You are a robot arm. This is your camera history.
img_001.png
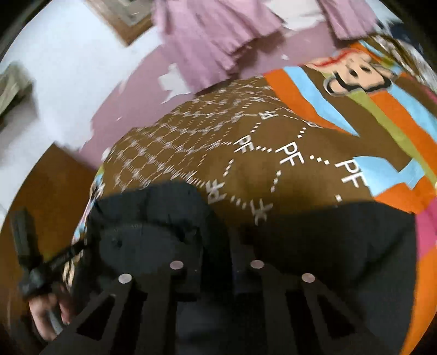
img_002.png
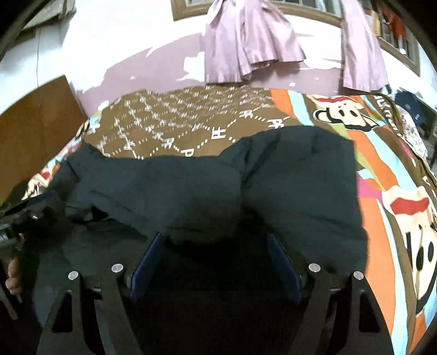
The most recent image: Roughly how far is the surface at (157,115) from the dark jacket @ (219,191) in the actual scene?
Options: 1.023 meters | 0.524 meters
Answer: 0.524 meters
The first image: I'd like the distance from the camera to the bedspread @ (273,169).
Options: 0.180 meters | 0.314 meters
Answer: 0.180 meters
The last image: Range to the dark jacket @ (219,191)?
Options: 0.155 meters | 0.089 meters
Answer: 0.155 meters
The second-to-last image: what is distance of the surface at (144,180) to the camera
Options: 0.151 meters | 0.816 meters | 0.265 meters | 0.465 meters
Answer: 0.465 meters
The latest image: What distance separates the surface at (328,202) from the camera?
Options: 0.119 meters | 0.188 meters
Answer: 0.119 meters
